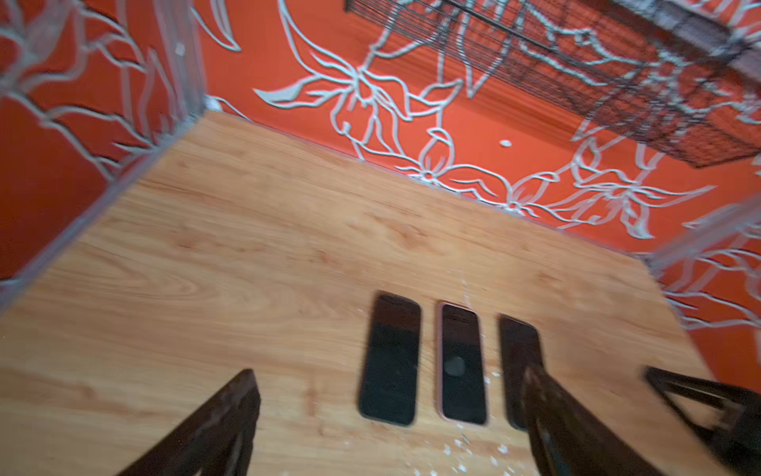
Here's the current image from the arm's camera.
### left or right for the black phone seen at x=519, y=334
Right

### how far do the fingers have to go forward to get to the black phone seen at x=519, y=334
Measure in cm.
Around 26.1 cm

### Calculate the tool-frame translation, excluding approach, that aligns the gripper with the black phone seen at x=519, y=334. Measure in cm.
22.6 cm right and 26.0 cm down

